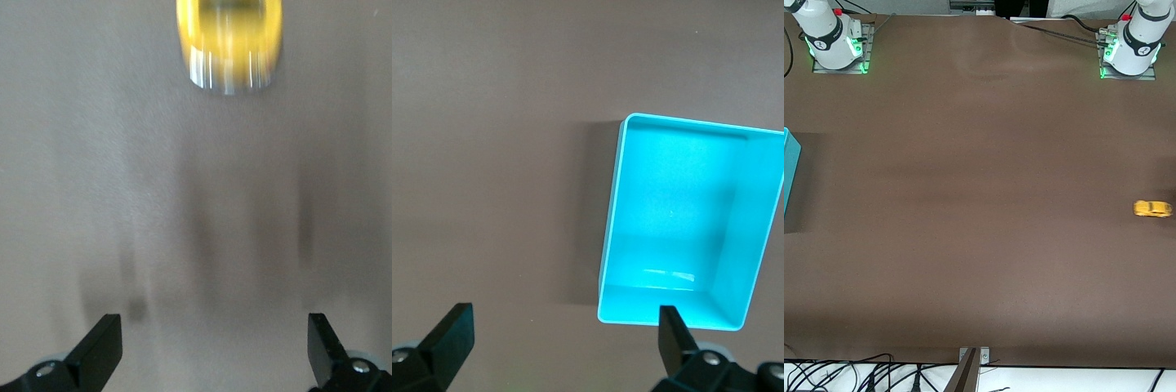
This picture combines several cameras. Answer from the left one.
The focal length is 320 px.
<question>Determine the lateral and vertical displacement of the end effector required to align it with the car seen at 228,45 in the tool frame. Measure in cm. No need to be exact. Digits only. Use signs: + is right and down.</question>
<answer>(1, -13)</answer>
